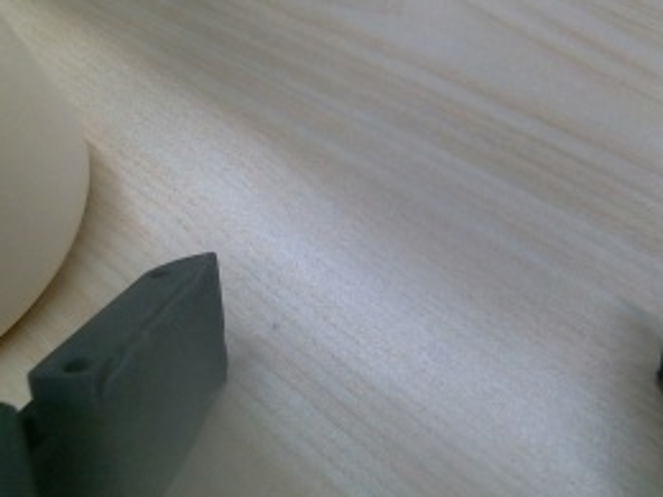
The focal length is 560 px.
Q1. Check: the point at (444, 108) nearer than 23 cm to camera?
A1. Yes.

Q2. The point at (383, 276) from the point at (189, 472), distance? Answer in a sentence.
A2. The distance is about 4.9 cm.

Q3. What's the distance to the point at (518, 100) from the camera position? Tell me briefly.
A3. Roughly 12.8 cm.

